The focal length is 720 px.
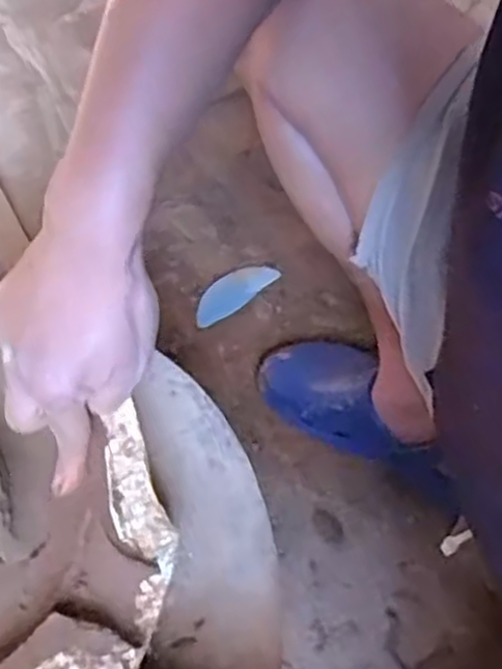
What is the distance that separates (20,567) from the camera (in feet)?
1.433

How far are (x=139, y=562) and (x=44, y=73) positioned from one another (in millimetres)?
997

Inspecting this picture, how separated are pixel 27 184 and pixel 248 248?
36.9 centimetres

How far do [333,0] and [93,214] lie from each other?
27.2cm

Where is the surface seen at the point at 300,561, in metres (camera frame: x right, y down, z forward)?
(0.041, 0.211, 0.764)

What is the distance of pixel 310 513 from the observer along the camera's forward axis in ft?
2.585

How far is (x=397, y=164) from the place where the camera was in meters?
0.502

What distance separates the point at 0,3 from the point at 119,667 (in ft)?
4.086

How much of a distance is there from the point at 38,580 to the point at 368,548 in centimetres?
42.4

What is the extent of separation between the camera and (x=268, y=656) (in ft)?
1.483

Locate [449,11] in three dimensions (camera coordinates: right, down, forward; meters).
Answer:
(0.146, -0.240, 0.528)

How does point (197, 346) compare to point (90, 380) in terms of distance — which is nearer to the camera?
point (90, 380)

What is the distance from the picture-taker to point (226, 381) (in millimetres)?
873

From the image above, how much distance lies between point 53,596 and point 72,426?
92 mm

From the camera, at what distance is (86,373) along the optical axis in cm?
40.3

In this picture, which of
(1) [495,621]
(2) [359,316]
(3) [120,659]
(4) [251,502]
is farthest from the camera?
(2) [359,316]

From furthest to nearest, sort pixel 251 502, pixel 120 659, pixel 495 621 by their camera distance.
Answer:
pixel 495 621
pixel 251 502
pixel 120 659

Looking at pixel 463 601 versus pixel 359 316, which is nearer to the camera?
pixel 463 601

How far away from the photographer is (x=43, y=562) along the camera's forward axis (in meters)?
0.438

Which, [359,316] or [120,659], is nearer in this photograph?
[120,659]

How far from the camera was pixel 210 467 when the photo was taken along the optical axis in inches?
19.91

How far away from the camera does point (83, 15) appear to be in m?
1.221

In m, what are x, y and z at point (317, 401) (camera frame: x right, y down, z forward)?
(0.064, 0.063, 0.787)
